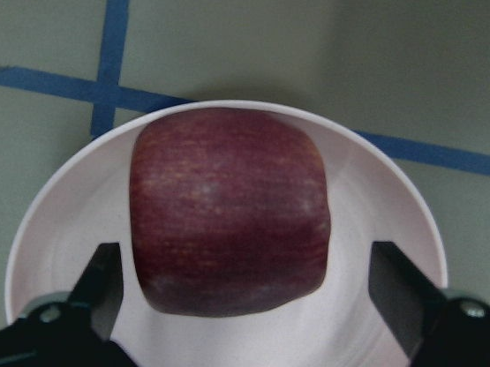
> For the TCP to reach the apple near (229,210), what translation is needed in the TCP frame (inches)? Number only. Count right and up and forward as positive.
-0.2, +1.2, -1.4
> To grab the plate near (332,327), do I steer left or right?
right
> Along the gripper's forward direction, how far do the fingertips have left to the plate near (332,327) (inches)? Number only.
1.9
